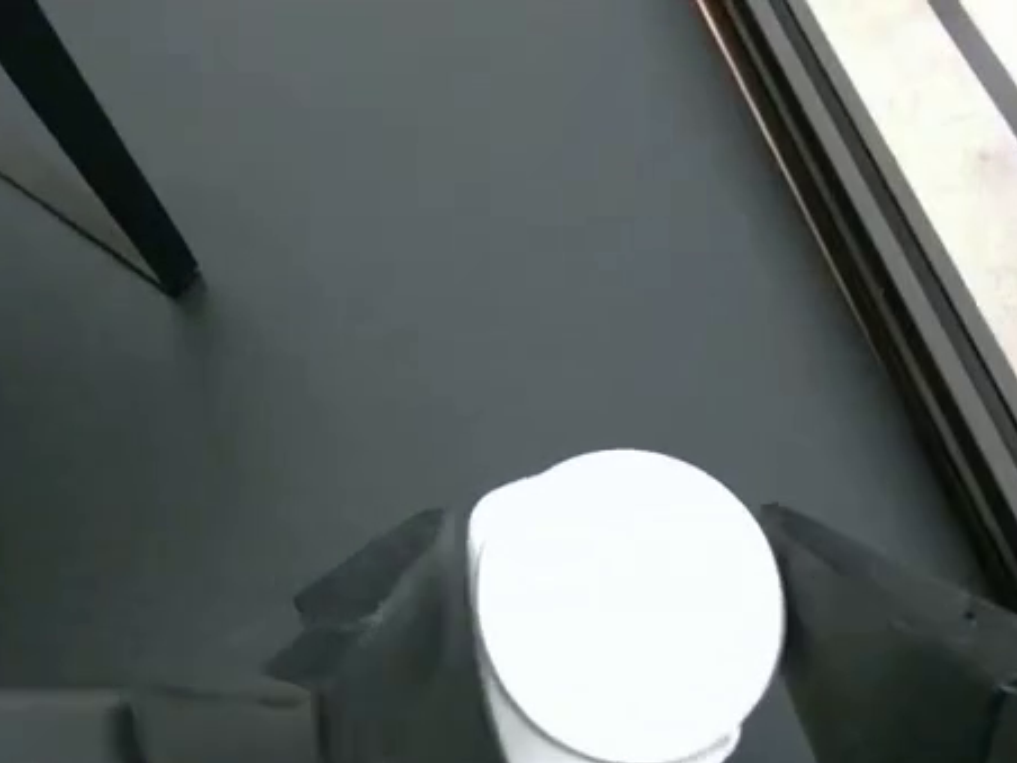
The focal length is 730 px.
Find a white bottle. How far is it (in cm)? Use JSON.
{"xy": [619, 552], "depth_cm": 8.9}
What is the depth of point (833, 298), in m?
0.210
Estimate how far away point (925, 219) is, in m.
0.202
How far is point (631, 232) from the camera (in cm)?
21.5
